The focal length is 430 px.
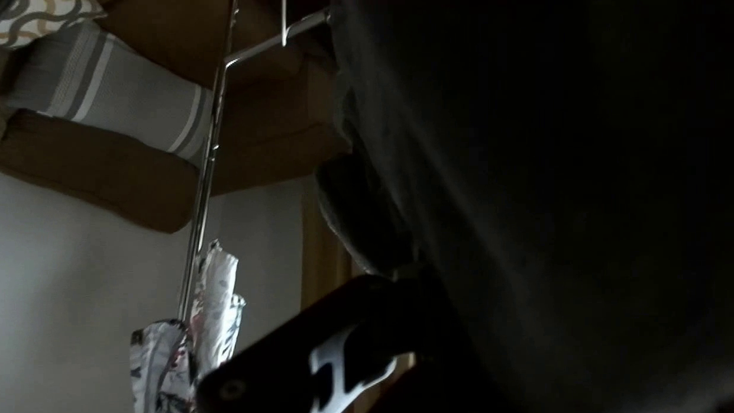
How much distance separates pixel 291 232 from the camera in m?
1.895

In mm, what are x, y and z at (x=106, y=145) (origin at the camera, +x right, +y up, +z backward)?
(-821, 193, -1370)

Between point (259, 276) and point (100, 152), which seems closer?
point (100, 152)

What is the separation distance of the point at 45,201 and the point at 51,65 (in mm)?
424

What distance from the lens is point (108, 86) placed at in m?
1.334

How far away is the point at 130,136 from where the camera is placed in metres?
1.413

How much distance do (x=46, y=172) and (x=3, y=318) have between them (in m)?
0.437

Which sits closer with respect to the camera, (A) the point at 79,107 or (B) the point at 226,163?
(A) the point at 79,107

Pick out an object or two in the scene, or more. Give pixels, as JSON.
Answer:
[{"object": "dark robe", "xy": [518, 173]}]

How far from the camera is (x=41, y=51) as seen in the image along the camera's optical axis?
4.056 ft

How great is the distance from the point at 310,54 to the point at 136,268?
1.001m

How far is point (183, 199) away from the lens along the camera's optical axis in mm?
1515

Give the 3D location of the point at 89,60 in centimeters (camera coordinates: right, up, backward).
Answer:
(-82.7, 43.4, -129.7)

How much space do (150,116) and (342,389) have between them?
1538 millimetres

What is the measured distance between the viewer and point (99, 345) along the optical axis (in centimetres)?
143.2

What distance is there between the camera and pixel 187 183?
1525mm

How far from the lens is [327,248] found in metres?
1.626
